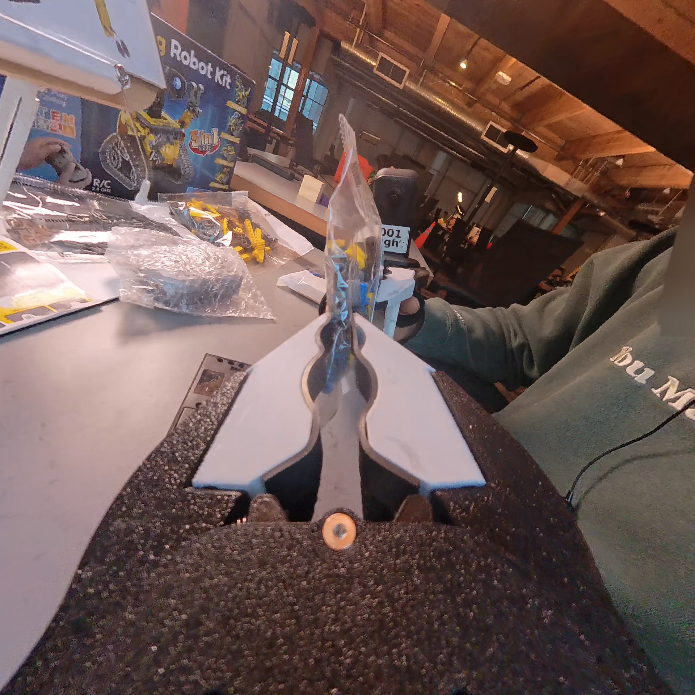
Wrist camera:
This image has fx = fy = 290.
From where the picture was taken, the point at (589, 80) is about 2.90 m away.
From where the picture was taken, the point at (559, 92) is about 4.15 m away.
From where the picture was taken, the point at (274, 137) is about 4.28 m away.
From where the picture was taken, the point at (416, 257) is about 1.00 m away.
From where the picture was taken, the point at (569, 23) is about 2.71 m away.
